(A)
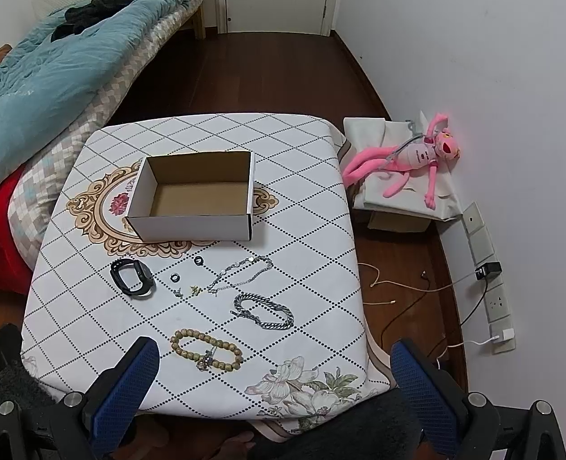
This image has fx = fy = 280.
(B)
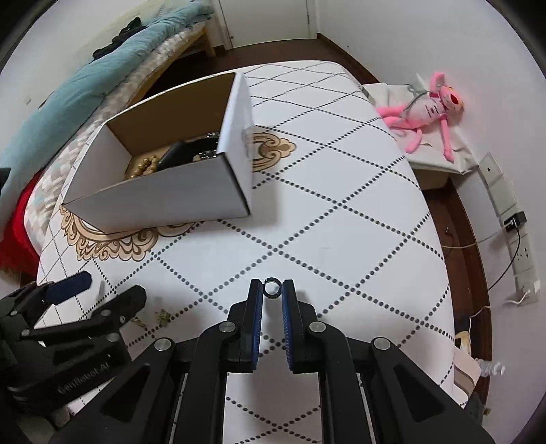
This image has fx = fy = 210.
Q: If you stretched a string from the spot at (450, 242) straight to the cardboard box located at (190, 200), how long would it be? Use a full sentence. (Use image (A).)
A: Measured in 3D, the distance from the spot at (450, 242) to the cardboard box located at (190, 200) is 81.4cm.
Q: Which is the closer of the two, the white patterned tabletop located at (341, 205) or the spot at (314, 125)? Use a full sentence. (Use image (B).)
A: Of the white patterned tabletop located at (341, 205) and the spot at (314, 125), the one in front from the camera's view is the white patterned tabletop located at (341, 205).
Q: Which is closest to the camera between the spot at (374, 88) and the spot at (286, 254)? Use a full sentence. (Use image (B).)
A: Between the spot at (286, 254) and the spot at (374, 88), the nearer to the camera turns out to be the spot at (286, 254).
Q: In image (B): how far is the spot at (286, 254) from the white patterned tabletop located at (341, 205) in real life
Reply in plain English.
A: Straight-line distance, the white patterned tabletop located at (341, 205) to the spot at (286, 254): 6.0cm.
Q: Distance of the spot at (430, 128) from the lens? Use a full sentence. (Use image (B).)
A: The depth of the spot at (430, 128) is 49.0cm.
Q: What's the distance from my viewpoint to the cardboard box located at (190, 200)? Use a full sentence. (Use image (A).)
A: The camera is separated from the cardboard box located at (190, 200) by 44.4cm.
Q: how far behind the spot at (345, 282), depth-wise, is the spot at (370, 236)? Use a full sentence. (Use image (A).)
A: Depth-wise, the spot at (370, 236) exceeds the spot at (345, 282) by 56.1cm.
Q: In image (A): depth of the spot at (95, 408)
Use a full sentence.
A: The spot at (95, 408) lies at roughly 5.4cm from the camera.
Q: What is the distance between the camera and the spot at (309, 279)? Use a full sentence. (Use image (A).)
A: The spot at (309, 279) is at a depth of 39.1cm.
